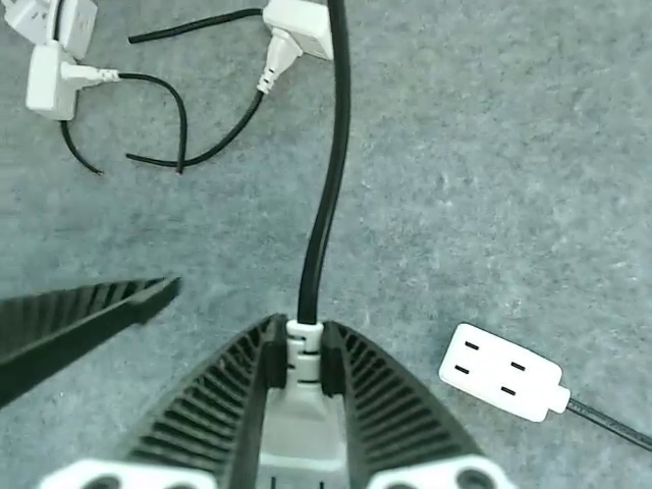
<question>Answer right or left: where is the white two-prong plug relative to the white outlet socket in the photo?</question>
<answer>Left</answer>
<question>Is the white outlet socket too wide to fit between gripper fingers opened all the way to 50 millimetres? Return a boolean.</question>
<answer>False</answer>
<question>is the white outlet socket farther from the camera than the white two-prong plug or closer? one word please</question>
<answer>Farther</answer>
